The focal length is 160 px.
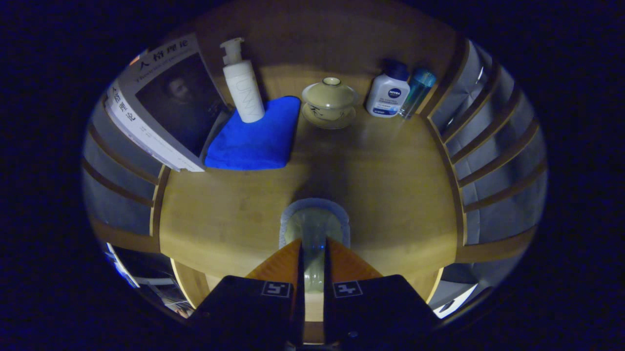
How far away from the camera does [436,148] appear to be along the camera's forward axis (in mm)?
229

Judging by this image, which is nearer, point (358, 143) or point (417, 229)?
point (417, 229)

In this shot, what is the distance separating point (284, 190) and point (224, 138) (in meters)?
0.138

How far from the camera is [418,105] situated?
21.5 cm

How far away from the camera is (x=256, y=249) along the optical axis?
0.539ft

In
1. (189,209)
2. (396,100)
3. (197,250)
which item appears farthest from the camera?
(396,100)

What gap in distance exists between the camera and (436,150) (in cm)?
22.8

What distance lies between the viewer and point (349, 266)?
0.086 metres

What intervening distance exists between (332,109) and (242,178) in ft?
0.542

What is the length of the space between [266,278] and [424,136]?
1.091 feet

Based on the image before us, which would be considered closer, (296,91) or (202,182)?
(202,182)

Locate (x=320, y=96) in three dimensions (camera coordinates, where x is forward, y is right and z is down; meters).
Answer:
(0.183, 0.005, -0.123)

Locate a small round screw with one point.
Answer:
(353,333)

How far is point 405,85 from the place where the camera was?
167mm

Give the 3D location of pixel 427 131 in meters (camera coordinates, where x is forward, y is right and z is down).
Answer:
(0.247, 0.227, -0.108)

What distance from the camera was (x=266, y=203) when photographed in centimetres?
19.0

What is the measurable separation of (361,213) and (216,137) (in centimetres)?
25.5

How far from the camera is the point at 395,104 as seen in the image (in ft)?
0.688
